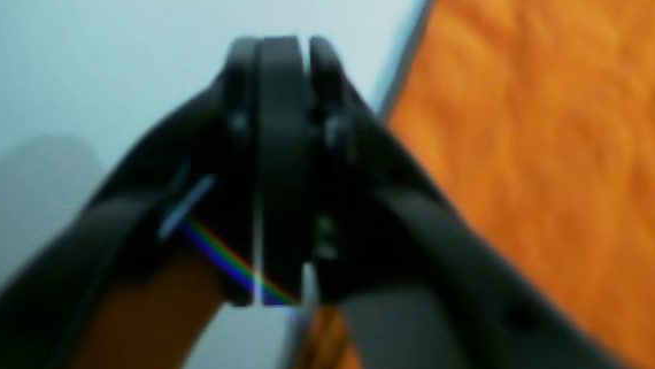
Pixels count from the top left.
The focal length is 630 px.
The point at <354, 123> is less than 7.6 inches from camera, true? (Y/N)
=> Y
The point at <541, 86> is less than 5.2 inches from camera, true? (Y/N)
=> N
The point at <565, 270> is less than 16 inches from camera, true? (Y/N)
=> Y
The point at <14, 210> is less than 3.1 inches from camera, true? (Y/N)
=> N
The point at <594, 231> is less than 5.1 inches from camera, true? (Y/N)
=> N
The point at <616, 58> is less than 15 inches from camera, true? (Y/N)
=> Y
